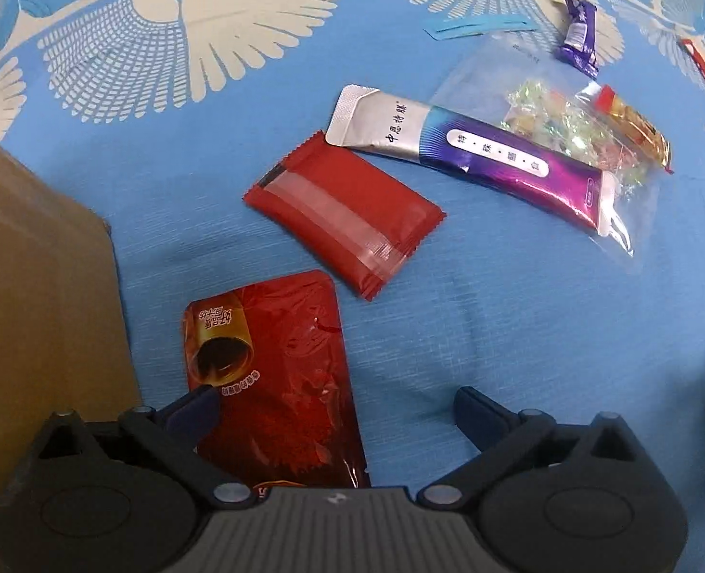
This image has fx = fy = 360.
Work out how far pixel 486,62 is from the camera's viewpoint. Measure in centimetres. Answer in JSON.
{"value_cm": 19.4}
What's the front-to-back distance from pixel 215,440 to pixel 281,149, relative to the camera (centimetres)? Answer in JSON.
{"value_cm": 4.1}
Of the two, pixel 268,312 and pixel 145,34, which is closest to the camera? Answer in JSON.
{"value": "pixel 268,312"}
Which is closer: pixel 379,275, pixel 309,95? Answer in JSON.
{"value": "pixel 379,275"}
